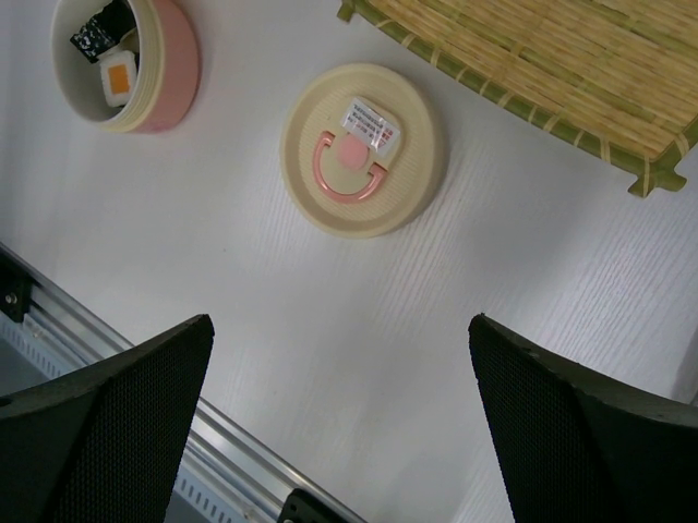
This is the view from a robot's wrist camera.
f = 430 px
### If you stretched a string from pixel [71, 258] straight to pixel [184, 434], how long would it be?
Roughly 45 cm in a straight line.

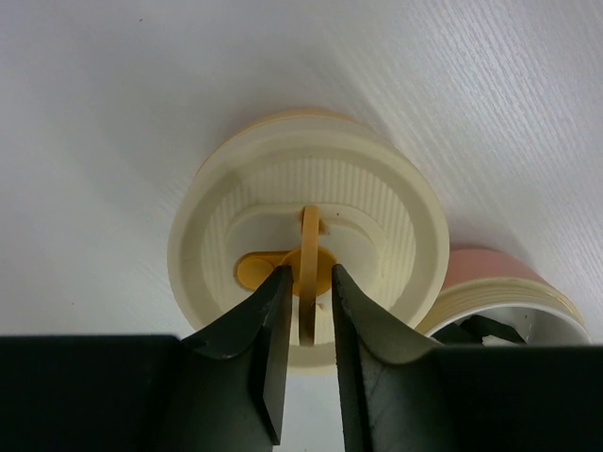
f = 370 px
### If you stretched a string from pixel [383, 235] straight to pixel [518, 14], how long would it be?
Roughly 12 cm in a straight line.

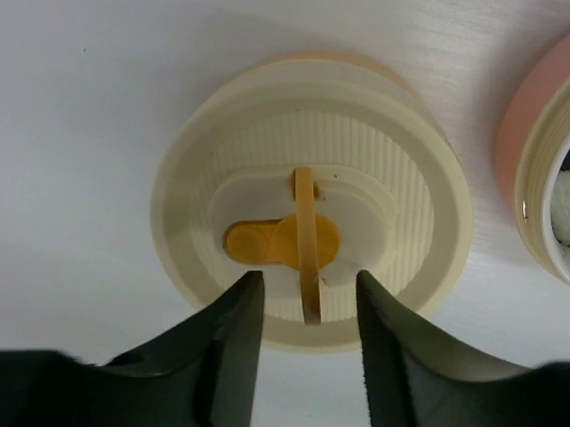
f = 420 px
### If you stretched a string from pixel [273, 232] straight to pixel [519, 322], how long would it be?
Roughly 17 cm in a straight line.

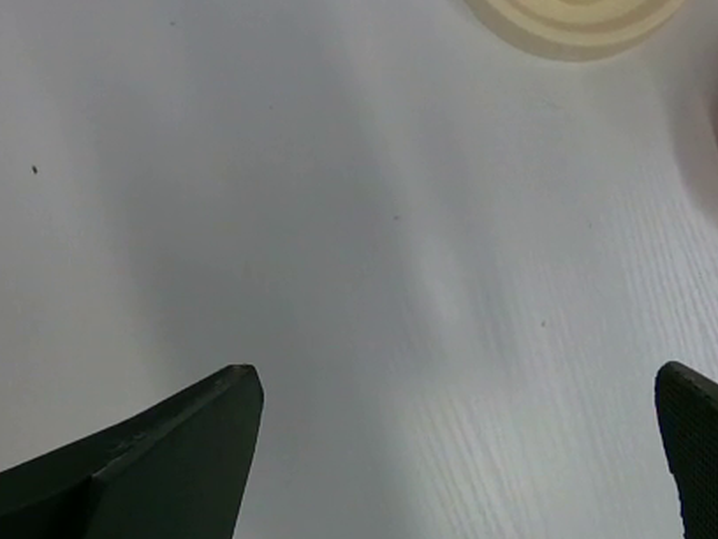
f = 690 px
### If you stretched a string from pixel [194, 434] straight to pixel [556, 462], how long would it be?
Roughly 22 cm in a straight line.

